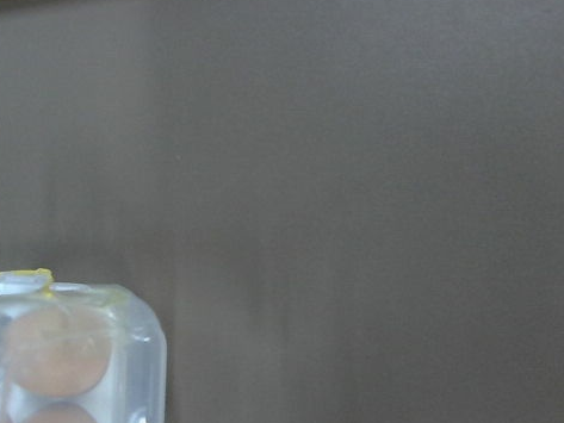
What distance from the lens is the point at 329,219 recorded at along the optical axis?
10.20 inches

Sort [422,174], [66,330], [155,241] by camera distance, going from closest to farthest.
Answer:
[66,330] → [422,174] → [155,241]

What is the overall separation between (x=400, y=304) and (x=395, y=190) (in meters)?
0.052

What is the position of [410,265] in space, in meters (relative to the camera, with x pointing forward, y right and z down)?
(0.252, 0.058, 0.024)

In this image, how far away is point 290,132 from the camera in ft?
0.869

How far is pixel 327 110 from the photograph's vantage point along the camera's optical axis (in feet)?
0.861

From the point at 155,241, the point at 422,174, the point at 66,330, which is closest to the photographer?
the point at 66,330

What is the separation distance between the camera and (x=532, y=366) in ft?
0.788

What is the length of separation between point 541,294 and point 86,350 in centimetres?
19.4

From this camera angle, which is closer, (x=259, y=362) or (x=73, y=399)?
(x=73, y=399)

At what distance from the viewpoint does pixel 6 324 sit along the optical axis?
0.233m

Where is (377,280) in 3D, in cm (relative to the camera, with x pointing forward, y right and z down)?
(25.4, 4.3, 3.1)

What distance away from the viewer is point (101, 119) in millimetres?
283

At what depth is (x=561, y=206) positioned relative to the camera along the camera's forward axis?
0.795ft

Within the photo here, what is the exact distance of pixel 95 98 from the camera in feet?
0.933

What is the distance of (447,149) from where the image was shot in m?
0.252

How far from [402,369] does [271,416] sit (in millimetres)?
64

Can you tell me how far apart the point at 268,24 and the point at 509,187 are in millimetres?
136

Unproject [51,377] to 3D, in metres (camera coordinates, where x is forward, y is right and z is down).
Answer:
(0.226, -0.096, 0.069)

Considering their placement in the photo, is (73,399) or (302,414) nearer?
(73,399)

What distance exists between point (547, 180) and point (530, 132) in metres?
0.022

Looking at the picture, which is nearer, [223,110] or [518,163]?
[518,163]
